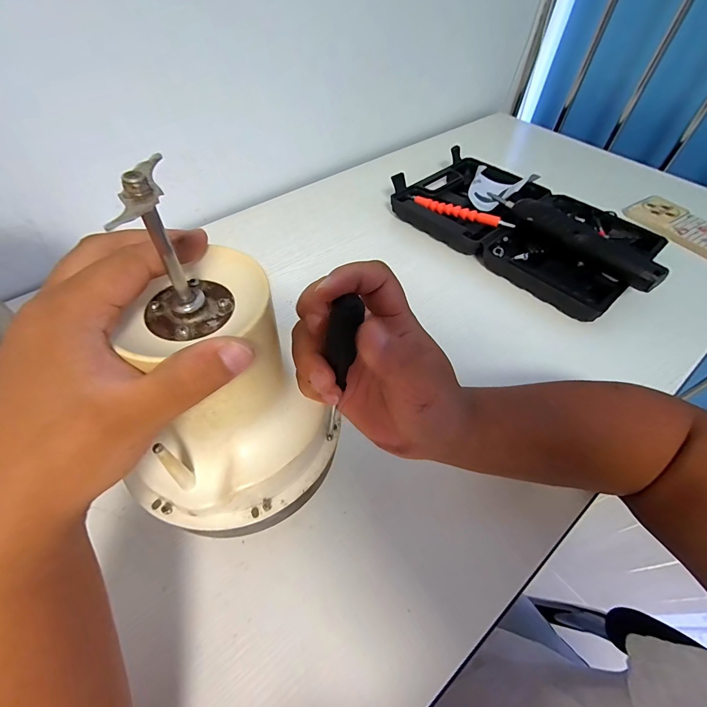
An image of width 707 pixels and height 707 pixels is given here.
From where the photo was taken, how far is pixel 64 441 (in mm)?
122

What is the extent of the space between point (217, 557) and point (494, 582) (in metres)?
0.222

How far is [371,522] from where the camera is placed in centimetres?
30.3

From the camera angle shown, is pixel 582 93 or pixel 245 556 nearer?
pixel 245 556

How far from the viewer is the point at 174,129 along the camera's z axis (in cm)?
150.7

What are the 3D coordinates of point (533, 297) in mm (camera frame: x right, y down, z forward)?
(238, -75, 470)

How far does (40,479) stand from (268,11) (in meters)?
1.676

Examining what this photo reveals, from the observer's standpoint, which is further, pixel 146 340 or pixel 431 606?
pixel 431 606

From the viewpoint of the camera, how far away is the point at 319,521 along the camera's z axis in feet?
0.976

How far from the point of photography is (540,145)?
891 millimetres

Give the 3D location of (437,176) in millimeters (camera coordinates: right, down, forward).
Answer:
(151, -316, 636)

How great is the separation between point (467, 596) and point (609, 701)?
94 mm

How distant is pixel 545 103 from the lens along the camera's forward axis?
944 mm

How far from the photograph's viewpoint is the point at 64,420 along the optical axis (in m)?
0.123

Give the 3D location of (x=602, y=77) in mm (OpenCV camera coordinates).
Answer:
(551, -612, 788)

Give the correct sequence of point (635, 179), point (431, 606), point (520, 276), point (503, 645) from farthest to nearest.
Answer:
point (635, 179)
point (520, 276)
point (503, 645)
point (431, 606)

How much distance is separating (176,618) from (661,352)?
0.961 m

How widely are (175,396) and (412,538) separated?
248 mm

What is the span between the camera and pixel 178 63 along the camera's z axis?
1379 millimetres

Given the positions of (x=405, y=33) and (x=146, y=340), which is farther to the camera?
(x=405, y=33)

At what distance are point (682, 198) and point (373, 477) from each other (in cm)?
86.3

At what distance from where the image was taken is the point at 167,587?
10.71 inches

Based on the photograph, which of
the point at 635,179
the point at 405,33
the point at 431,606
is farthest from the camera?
the point at 405,33
